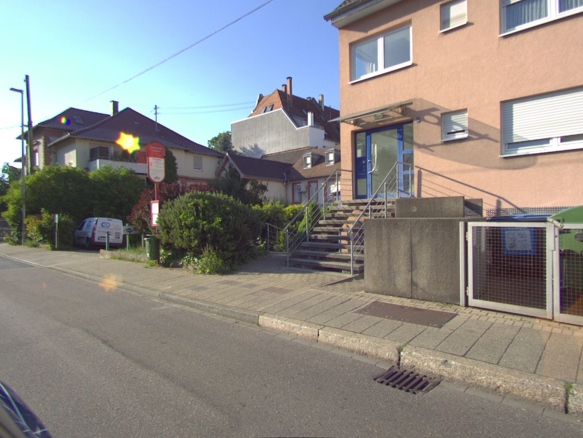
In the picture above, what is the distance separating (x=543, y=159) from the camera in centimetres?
794

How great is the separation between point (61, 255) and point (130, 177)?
991 cm

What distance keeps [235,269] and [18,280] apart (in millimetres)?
5825

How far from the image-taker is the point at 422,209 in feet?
22.9

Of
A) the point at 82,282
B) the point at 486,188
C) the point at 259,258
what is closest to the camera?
the point at 486,188

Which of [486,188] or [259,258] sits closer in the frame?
[486,188]

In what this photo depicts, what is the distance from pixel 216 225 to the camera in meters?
9.36

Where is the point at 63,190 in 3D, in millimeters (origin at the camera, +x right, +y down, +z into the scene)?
(-13887, -1701, 22420)

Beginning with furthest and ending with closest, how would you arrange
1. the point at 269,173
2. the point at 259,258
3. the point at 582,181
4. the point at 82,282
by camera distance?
the point at 269,173 → the point at 259,258 → the point at 82,282 → the point at 582,181

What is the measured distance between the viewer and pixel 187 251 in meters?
10.3

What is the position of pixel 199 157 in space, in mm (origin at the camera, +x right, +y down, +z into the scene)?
(-8775, -5702, 34896)

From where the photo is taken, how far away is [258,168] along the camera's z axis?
36291 mm

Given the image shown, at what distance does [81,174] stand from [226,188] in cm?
1183

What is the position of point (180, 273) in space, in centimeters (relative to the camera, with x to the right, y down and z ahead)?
(-281, 135, 934)

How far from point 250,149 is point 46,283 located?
1659 inches

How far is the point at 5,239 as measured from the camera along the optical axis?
80.9 ft

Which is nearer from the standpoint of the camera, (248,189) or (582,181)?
(582,181)

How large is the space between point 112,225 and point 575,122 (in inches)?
807

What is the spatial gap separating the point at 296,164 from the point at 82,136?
66.0 ft

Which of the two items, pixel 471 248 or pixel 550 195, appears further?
pixel 550 195

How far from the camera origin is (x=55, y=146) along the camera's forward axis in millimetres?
29761

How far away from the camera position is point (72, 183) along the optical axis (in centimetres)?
2279

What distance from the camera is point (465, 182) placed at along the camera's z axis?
9.08 meters
